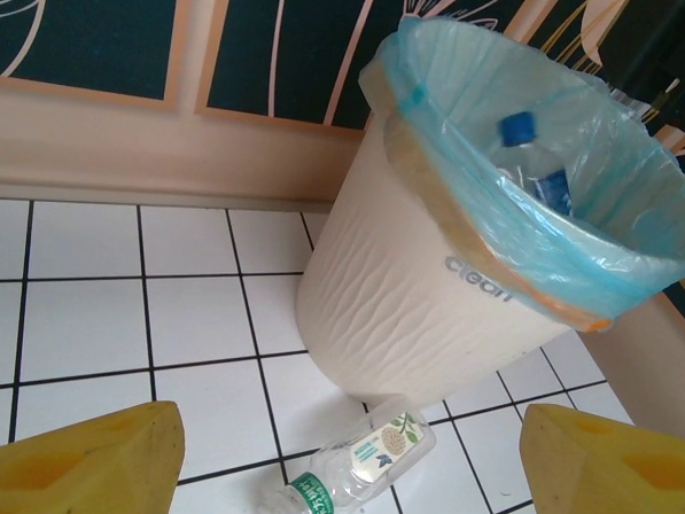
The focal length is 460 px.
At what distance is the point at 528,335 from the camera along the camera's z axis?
330 mm

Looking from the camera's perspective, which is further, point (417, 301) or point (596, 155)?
point (596, 155)

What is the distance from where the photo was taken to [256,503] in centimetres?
37.2

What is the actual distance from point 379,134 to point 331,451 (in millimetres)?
267

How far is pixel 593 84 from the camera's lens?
418 millimetres

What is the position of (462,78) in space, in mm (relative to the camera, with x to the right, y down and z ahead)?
(114, -168, 426)

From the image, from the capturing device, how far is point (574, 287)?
26.9cm

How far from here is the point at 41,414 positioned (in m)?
0.35

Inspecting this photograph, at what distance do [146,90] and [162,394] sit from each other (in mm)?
293

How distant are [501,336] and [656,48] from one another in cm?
20.2

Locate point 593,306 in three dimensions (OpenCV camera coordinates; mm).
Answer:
(157, 31, 281)

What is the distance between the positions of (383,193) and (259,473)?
0.26 meters

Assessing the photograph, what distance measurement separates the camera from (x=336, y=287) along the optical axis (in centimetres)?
40.3

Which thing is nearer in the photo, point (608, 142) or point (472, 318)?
point (472, 318)

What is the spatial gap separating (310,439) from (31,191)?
381 mm

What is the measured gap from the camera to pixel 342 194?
39.6 centimetres

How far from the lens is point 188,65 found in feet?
1.45

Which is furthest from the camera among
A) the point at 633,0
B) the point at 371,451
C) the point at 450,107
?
the point at 450,107

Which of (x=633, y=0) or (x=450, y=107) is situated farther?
(x=450, y=107)

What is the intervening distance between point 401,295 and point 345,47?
28.6 cm

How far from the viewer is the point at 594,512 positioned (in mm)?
67

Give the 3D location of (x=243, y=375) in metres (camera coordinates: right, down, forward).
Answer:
(-0.095, 0.114, 0.436)

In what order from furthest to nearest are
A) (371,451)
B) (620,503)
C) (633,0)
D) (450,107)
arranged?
(450,107) → (371,451) → (633,0) → (620,503)
